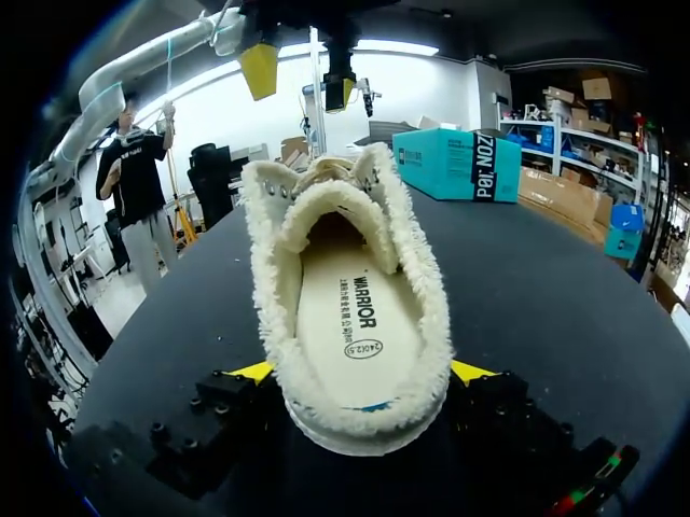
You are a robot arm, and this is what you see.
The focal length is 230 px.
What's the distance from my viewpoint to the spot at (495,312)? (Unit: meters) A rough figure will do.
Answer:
0.15 m
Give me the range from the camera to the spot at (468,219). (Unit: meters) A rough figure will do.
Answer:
0.32 m
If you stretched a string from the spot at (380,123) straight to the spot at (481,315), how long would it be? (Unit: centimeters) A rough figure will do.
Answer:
310 cm
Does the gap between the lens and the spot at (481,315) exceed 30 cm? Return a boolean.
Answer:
false
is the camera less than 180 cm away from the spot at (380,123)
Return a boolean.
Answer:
false
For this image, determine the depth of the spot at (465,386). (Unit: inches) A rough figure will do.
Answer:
3 in
